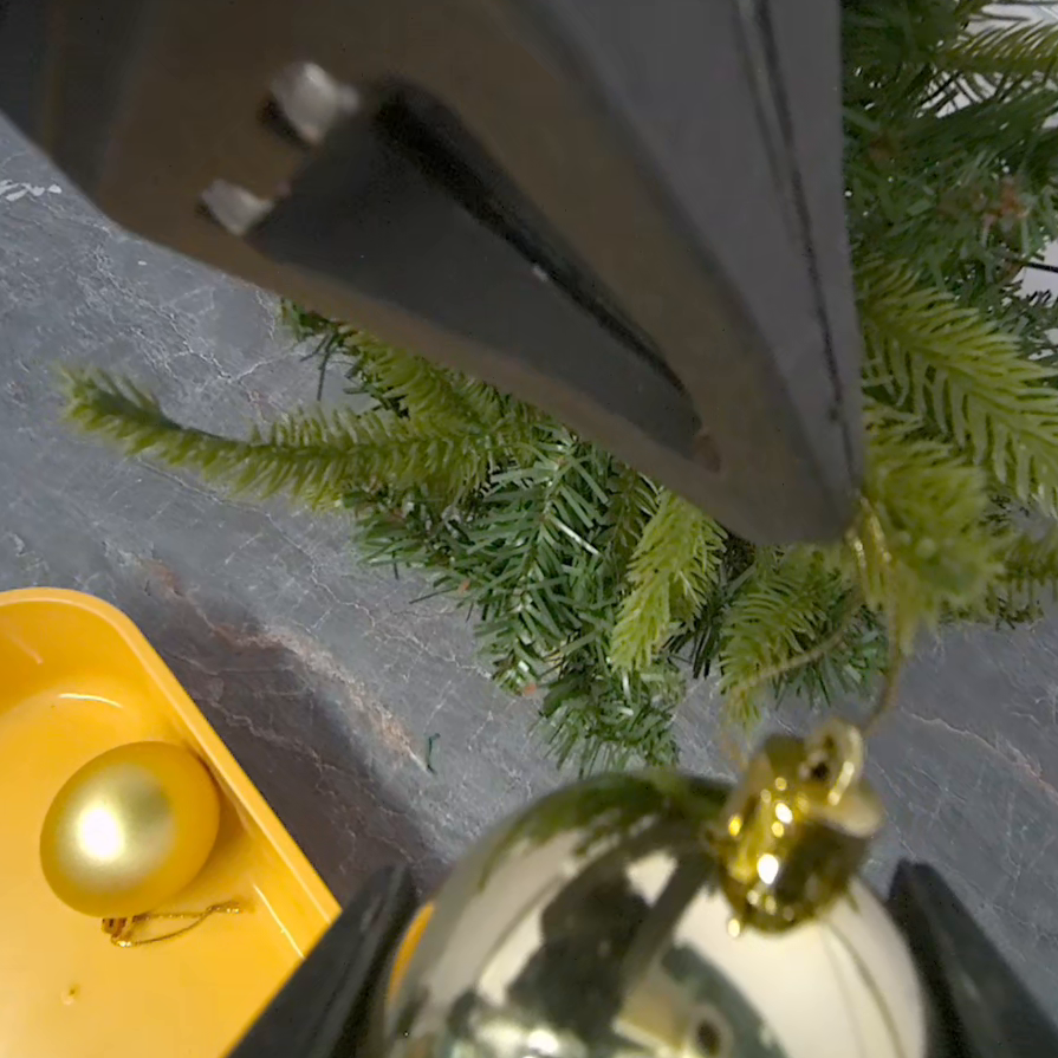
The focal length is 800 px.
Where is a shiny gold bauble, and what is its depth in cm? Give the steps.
Pixel: (132, 810)
Opposite edges: (84, 765), (175, 894)
Span in pixels = sqrt((175 - 84)^2 + (894 - 765)^2) = 158 px
Real span: about 5.7 cm
Distance = focal length * real span / span in pixels = 800 * 5.7 / 158 = 28.9 cm
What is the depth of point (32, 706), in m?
0.345
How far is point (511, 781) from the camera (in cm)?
37.4
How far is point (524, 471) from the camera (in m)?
0.220
